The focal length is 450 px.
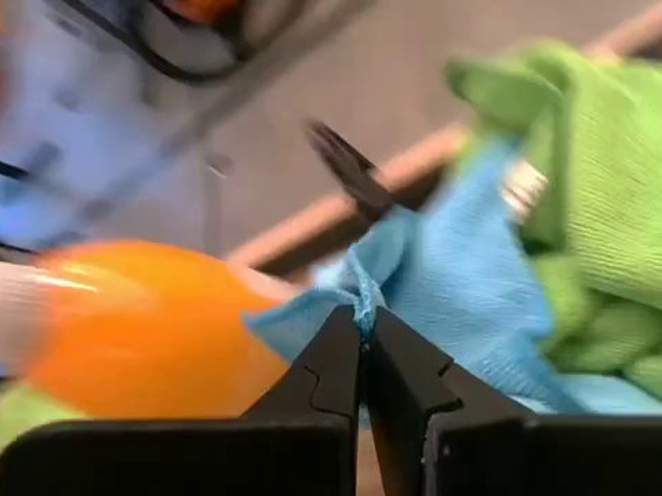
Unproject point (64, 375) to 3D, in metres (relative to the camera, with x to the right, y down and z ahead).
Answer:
(-0.109, 0.052, 0.179)

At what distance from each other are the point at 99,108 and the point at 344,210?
2.892 metres

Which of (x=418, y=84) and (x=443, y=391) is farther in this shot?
(x=418, y=84)

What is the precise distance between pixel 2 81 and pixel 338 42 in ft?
12.215

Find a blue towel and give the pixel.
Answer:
(453, 296)

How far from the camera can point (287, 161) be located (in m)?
1.645

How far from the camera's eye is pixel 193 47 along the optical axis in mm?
2148

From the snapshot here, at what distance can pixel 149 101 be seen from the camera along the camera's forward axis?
2361 mm

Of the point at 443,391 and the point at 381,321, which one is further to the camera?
the point at 381,321

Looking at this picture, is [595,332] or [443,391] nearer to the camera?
[443,391]

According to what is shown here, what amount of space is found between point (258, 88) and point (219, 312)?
71.80 inches

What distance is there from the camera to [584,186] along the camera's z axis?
0.189 metres

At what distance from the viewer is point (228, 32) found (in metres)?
2.015

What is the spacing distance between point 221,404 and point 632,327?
17.7cm

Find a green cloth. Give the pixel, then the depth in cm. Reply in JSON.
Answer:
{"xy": [618, 205], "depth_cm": 18.4}

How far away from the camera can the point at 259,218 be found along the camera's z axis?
1643mm

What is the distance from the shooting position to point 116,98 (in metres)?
2.594

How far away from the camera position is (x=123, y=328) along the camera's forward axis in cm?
18.1

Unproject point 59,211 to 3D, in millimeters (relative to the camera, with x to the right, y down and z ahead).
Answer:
(-1615, -218, 2617)
